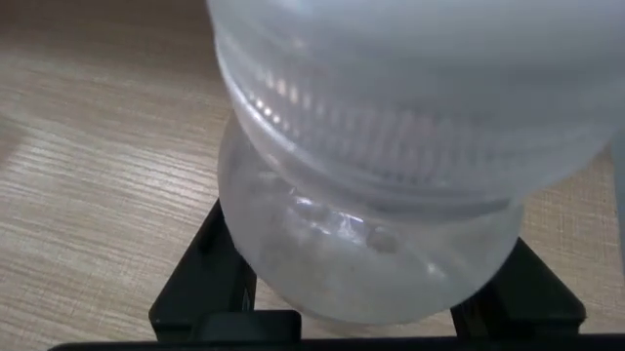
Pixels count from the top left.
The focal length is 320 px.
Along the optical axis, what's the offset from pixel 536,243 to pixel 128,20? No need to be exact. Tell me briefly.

by 8 cm

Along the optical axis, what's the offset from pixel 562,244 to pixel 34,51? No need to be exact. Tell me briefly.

by 6 cm

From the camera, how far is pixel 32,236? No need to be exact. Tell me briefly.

Approximately 22 cm.

